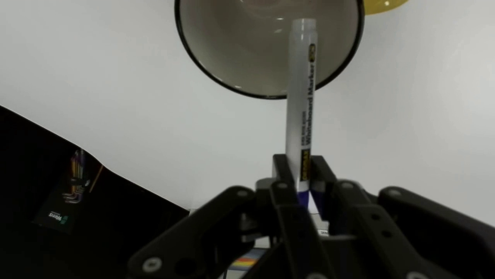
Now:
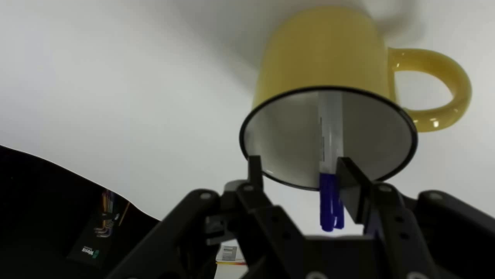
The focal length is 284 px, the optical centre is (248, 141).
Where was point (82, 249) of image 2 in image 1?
[49, 214]
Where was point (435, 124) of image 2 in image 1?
[386, 3]
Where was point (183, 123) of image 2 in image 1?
[138, 51]
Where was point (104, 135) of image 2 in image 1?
[56, 70]
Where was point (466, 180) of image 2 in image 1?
[429, 118]
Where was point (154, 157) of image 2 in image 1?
[113, 98]
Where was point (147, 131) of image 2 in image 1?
[101, 62]
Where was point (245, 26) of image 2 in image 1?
out of view
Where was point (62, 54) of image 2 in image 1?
out of view
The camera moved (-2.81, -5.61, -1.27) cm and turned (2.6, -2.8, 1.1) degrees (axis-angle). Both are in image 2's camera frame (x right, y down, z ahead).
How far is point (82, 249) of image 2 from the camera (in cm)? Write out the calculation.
Same point in image 1: (49, 214)
Lens distortion: small
Corrected for the turn = (49, 214) rotated by (-2.6, 2.8, -1.1) degrees = (68, 229)
Shift in y = 229 - 249 = -20 px
Pixels from centre = 229 - 141 = 88 px
Depth = (focal length · move down - pixels from centre · move ahead) / shift = (284 · (-5.61) - 88 · (-1.27)) / (-20) = (-1593.24 - (-111.76)) / (-20) = -1481.48 / (-20) = 74.1 cm
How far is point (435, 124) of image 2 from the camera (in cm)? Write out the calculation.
Same point in image 1: (386, 3)
Lens distortion: small
Corrected for the turn = (386, 3) rotated by (-2.6, 2.8, -1.1) degrees = (398, 13)
Shift in y = 13 - 124 = -111 px
Pixels from centre = 13 - 141 = -128 px
Depth = (focal length · move down - pixels from centre · move ahead) / shift = (284 · (-5.61) - (-128) · (-1.27)) / (-111) = (-1593.24 - 162.56) / (-111) = -1755.8 / (-111) = 15.8 cm
